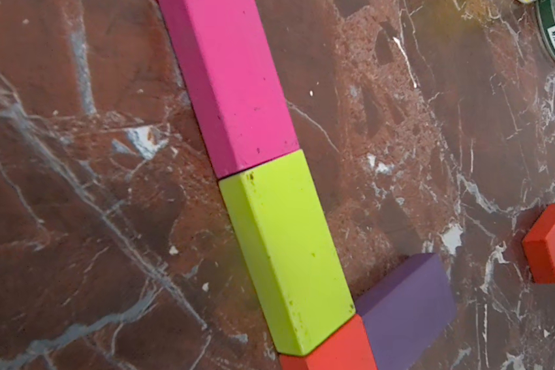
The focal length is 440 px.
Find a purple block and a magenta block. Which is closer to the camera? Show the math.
Purple block: at (408, 310), depth ≈ 17.9 cm
Magenta block: at (208, 6), depth ≈ 13.7 cm
Compare the depths: 13.7 < 17.9
Answer: magenta block
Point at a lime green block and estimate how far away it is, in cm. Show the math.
Position in the image: (269, 194)
Edges: (259, 165), (321, 342)
Apparent size = √((321 - 259)² + (342 - 165)²) = 188 px
Physical size ≈ 5.9 cm
Depth = focal length × physical size / apparent size = 440 × 5.9 / 188 = 13.8 cm
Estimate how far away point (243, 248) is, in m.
0.15
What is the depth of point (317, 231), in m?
0.15
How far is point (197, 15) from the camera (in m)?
0.13
